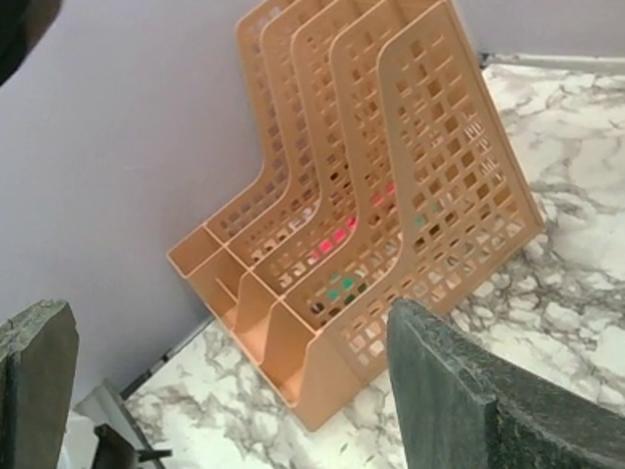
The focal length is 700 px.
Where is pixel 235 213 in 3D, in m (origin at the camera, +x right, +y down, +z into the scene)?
(-0.102, -0.027, 0.908)

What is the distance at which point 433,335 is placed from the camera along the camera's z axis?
0.390 feet

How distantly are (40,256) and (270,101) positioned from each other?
1.123ft

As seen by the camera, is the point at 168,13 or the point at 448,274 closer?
the point at 448,274

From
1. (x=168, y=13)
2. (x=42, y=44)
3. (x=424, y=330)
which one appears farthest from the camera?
(x=168, y=13)

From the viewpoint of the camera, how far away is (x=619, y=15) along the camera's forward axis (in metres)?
0.857

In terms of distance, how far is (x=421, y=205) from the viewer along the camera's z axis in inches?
25.63

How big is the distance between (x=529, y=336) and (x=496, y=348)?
3.1cm

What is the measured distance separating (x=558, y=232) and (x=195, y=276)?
0.408 meters

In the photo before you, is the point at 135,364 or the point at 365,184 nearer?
the point at 365,184

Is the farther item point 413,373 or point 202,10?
point 202,10

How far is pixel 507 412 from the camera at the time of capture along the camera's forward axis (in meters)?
0.087

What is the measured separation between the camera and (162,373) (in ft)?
2.839

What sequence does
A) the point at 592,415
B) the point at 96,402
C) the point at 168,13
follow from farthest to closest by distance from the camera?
the point at 96,402, the point at 168,13, the point at 592,415

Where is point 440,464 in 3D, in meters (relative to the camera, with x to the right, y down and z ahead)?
(0.019, 0.035, 0.109)

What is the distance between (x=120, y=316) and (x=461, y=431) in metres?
0.845

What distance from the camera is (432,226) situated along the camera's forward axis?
2.189ft

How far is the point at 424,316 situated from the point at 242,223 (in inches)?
31.03

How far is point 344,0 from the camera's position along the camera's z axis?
0.719m

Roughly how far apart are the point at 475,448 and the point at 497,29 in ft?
3.348

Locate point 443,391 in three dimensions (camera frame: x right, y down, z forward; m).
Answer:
(0.019, 0.023, 0.106)

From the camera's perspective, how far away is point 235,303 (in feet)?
2.714

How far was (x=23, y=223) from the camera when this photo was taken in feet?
2.606
